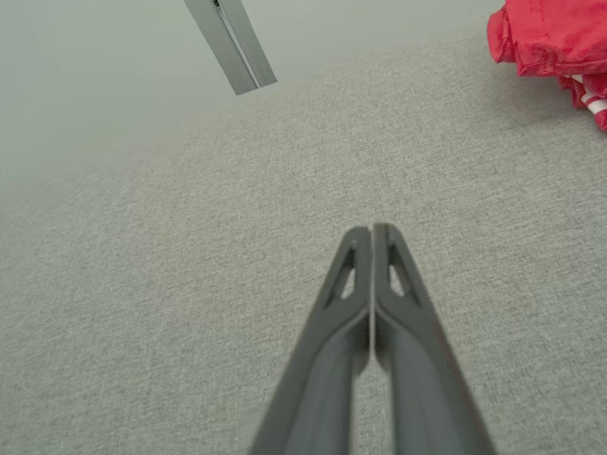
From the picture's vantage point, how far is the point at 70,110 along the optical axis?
81.6 centimetres

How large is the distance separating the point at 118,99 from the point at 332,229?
0.679 m

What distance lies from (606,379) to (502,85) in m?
0.201

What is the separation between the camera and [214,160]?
35.5cm

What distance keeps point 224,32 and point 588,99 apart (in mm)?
615

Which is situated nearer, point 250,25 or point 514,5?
point 514,5

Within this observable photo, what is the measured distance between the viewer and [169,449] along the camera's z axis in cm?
20.1

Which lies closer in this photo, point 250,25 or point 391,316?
point 391,316

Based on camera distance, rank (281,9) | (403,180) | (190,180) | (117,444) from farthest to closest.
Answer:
1. (281,9)
2. (190,180)
3. (403,180)
4. (117,444)

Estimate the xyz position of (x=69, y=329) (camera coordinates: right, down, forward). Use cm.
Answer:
(-13.2, 5.8, 27.5)

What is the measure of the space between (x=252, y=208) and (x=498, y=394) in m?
0.177

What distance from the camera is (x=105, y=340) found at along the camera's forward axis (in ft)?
0.846

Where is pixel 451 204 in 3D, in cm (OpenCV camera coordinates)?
(7.6, -1.2, 22.8)

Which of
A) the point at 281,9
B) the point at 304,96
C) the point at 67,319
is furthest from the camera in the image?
the point at 281,9

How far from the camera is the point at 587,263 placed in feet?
0.588

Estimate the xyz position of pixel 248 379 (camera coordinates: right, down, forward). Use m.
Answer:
(-0.024, 0.067, 0.207)

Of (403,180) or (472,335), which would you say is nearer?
(472,335)

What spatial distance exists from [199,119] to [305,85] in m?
0.111

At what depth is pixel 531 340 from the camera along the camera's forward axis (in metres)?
0.169

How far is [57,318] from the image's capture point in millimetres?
288

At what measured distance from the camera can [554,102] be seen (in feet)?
0.830

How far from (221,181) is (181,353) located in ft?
0.433

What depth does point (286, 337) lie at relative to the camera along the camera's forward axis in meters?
0.212
